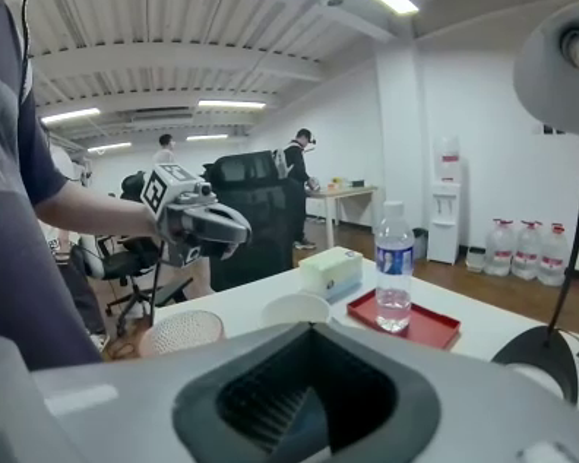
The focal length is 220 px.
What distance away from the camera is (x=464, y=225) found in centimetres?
202.6

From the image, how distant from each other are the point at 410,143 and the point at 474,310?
245.9 cm

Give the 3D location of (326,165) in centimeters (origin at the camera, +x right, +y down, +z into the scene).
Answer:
(64.8, -116.6, 374.0)

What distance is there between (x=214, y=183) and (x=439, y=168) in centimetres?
208.2

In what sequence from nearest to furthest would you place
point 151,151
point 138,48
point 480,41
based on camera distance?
point 480,41
point 138,48
point 151,151

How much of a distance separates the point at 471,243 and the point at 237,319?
2633mm

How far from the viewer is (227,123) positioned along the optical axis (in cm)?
481.0

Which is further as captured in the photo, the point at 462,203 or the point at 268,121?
the point at 268,121

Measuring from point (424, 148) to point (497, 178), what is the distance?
2.913 ft

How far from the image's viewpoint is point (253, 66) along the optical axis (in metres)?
2.71

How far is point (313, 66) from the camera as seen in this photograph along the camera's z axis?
3159mm

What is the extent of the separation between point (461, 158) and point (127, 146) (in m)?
6.29

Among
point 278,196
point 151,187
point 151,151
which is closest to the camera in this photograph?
point 151,187

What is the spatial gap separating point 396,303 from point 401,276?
0.05 m

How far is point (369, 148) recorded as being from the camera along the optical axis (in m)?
2.94

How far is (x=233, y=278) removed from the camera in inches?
42.29

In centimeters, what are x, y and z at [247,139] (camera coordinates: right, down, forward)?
(-108.1, -229.7, 525.9)

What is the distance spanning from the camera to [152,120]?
403.0 cm

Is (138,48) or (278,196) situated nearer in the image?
(278,196)

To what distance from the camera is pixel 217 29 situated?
2.11m

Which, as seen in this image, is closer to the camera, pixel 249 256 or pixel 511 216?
pixel 249 256

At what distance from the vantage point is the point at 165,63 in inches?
87.62

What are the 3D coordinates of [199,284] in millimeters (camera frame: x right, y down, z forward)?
(-997, 585, 2371)
